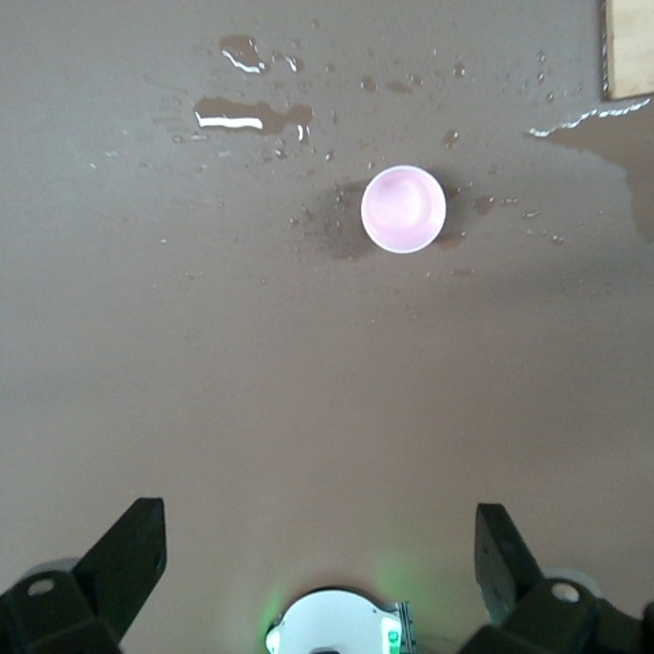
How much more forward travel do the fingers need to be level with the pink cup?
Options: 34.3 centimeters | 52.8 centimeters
34.3 centimeters
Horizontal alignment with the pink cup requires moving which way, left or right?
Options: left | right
right
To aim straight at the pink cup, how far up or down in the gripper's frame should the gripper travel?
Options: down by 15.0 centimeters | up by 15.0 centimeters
up by 15.0 centimeters
